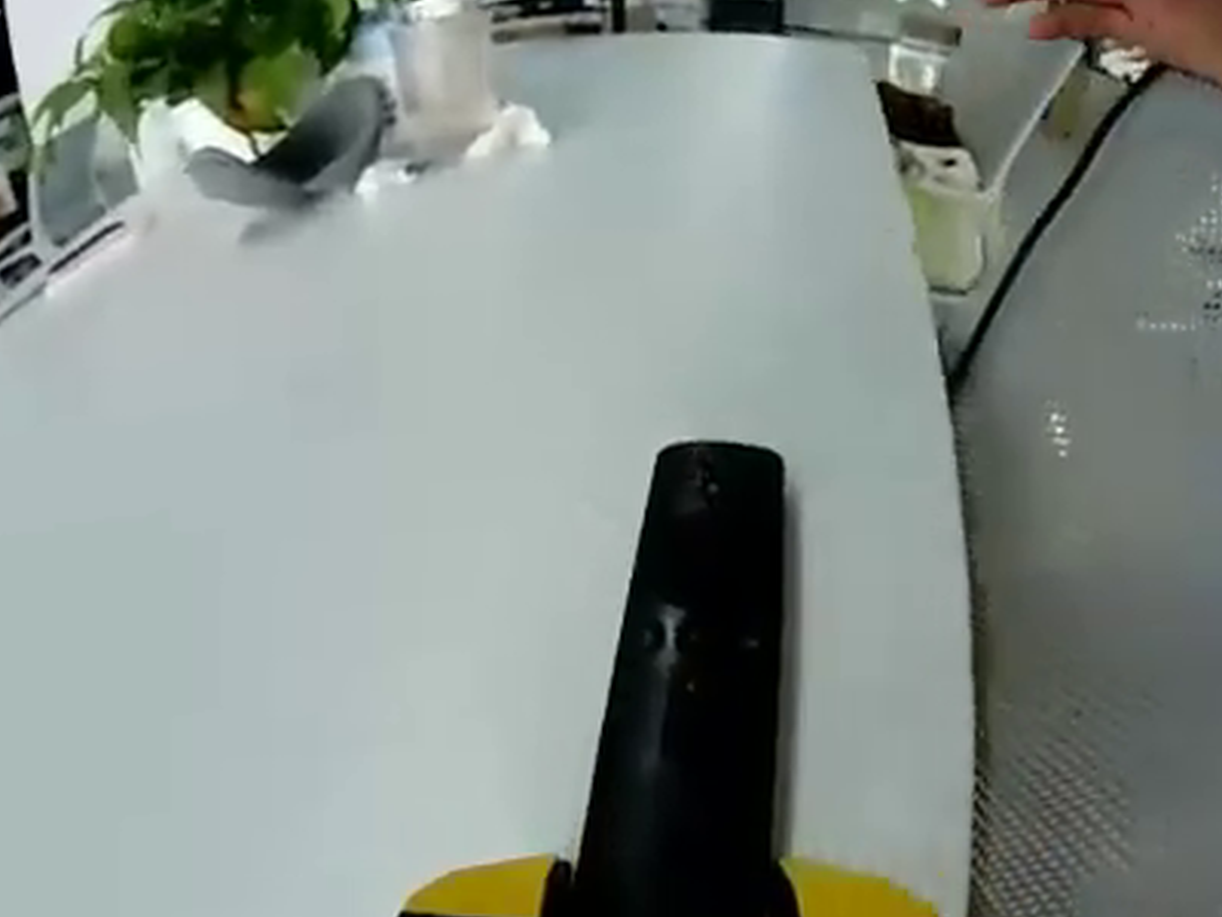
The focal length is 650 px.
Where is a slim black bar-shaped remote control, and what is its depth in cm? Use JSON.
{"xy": [676, 860], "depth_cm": 10.9}
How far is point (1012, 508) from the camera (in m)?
0.191
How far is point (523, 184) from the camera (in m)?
0.368
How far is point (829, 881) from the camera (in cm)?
9.6
